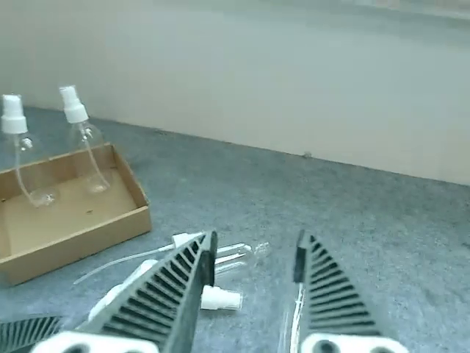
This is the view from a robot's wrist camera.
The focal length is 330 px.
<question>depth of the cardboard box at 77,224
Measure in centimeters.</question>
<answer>40.7</answer>
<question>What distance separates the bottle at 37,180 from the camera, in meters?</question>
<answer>0.417</answer>
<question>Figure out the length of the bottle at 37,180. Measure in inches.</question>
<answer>5.7</answer>
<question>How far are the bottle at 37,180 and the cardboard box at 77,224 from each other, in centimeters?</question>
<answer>7.8</answer>
